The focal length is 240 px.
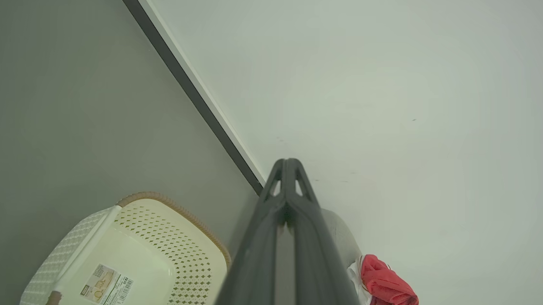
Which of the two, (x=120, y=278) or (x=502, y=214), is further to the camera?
(x=502, y=214)

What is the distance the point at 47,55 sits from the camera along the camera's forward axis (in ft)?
1.405

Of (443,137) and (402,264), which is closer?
(443,137)

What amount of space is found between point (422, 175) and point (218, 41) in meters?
0.726

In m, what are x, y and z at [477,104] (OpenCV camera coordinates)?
(0.535, -0.125, 0.560)

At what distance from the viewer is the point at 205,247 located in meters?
0.480

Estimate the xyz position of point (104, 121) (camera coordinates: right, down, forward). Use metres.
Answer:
(-0.349, -0.066, 0.497)

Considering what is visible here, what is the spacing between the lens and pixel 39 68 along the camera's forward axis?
412 mm

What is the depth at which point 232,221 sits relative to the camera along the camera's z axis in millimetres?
770

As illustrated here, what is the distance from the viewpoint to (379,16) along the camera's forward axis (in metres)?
0.502

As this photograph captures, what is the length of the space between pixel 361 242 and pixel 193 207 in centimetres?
71.3

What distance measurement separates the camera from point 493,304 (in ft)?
3.591

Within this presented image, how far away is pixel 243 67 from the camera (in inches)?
24.55

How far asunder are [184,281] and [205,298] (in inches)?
2.71

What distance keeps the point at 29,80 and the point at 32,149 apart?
122mm

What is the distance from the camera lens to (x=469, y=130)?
0.604m

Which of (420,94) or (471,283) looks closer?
(420,94)
